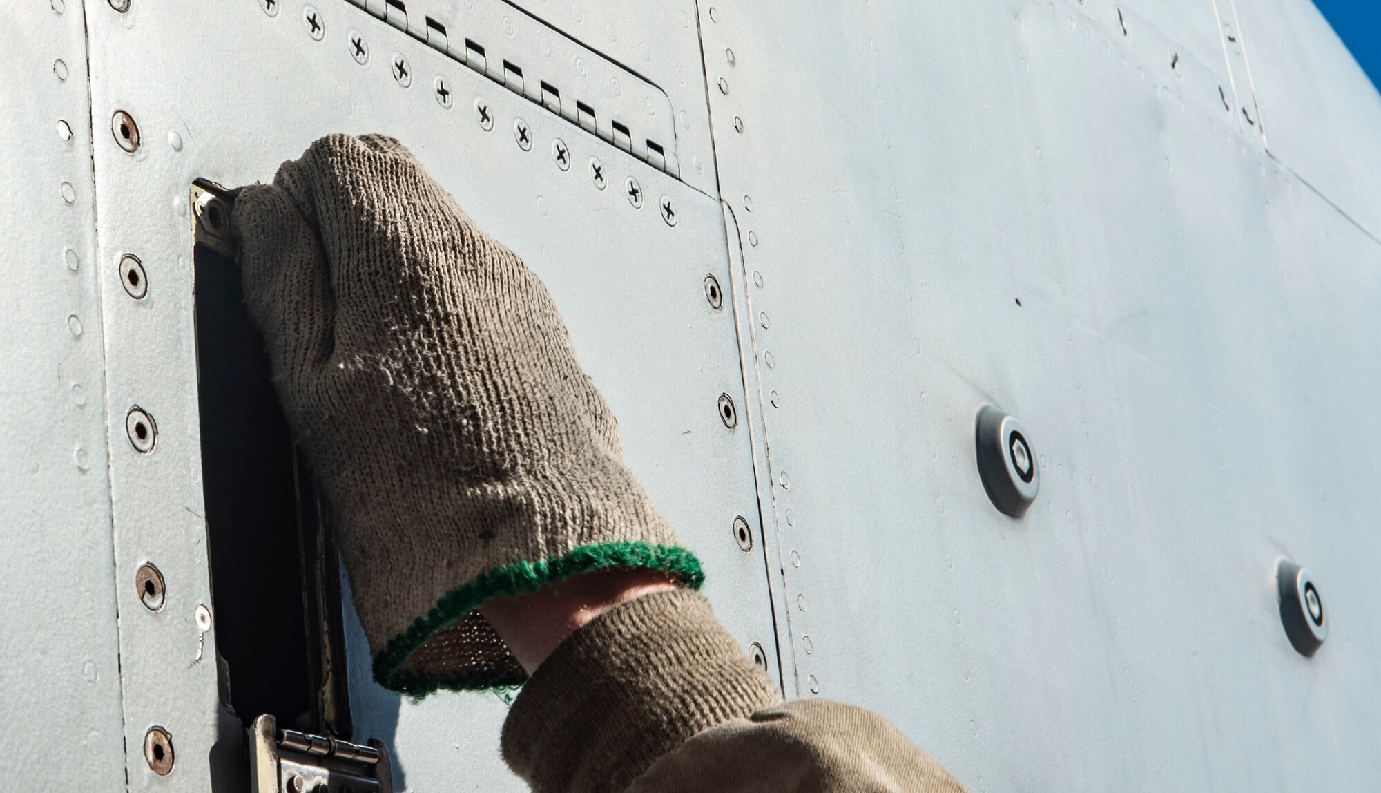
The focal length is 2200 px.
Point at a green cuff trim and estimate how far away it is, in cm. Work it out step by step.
Location: (512, 587)
Edge pixels: (374, 662), (678, 546)
Size in pixels = sqrt((678 - 374)^2 + (662 - 546)^2) = 325 px
True size: about 10.0 cm
Depth = focal length * true size / size in pixels = 2200 * 10.0 / 325 = 67.7 cm
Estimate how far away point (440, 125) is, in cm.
83.5
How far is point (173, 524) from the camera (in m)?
0.693
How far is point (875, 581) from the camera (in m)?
0.964
